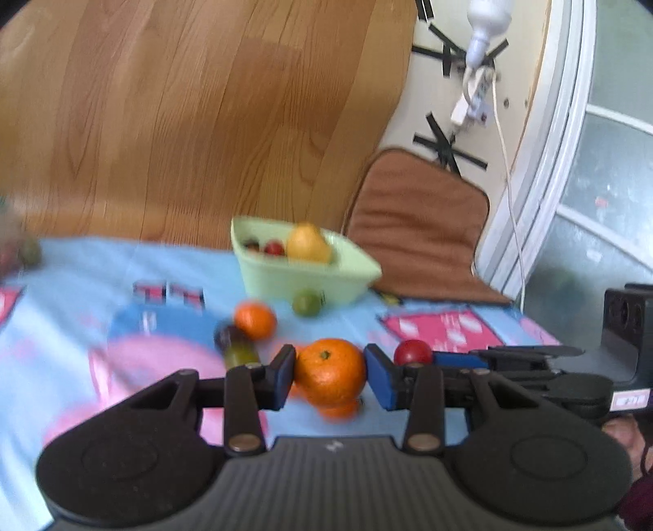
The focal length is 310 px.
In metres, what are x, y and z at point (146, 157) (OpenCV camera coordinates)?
(-0.266, -0.174, 0.345)

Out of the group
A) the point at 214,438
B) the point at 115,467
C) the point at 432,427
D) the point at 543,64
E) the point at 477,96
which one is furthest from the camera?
the point at 543,64

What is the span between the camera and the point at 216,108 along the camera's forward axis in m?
0.35

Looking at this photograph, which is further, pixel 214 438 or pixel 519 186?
pixel 519 186

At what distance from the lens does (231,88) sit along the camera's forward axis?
337mm

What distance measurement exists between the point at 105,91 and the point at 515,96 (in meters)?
0.82

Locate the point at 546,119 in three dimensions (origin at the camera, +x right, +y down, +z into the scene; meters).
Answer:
(0.537, -0.408, 0.546)

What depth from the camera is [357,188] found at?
0.50 m

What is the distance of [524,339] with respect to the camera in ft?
1.38

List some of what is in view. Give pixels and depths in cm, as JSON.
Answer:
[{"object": "orange mandarin", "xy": [330, 372], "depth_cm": 13.7}]

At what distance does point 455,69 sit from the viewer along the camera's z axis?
0.45 metres

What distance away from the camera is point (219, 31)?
0.28 meters

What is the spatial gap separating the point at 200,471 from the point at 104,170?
1.510 feet

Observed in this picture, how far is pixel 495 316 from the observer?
46.8 centimetres

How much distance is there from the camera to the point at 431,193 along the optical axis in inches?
21.66

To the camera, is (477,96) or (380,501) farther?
(477,96)

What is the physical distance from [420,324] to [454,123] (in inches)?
15.48

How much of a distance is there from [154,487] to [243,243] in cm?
39.3
